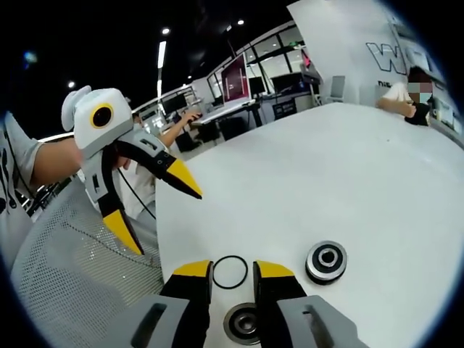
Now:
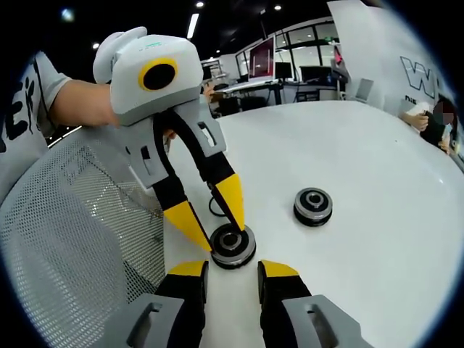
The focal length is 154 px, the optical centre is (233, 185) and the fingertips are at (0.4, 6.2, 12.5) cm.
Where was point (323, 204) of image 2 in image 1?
[337, 262]
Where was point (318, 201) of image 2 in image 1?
[332, 259]
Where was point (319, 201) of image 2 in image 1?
[333, 259]
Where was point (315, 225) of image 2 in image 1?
[328, 283]
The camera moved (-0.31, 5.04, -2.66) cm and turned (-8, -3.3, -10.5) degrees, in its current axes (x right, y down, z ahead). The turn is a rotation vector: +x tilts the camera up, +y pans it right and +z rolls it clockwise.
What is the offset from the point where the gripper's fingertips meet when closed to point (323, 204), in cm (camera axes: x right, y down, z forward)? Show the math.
Same point in image 1: (337, 262)
Lens distortion: too large to triangulate
Depth by eye ~ 13.2 cm
Right of the camera ~ 8.9 cm
Down from the camera ~ 1.9 cm
Offset = (right, down, depth) - fingertips = (8.9, 1.9, 13.2) - (0.4, 6.2, 12.5) = (8.5, -4.3, 0.7) cm
Between the fingers? no
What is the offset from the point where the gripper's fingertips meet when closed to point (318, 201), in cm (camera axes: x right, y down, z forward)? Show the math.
Same point in image 1: (332, 259)
Lens distortion: too large to triangulate
Depth by eye ~ 13.7 cm
Right of the camera ~ 8.6 cm
Down from the camera ~ 1.6 cm
Offset = (right, down, depth) - fingertips = (8.6, 1.6, 13.7) - (0.4, 6.2, 12.5) = (8.2, -4.6, 1.2) cm
Between the fingers? no
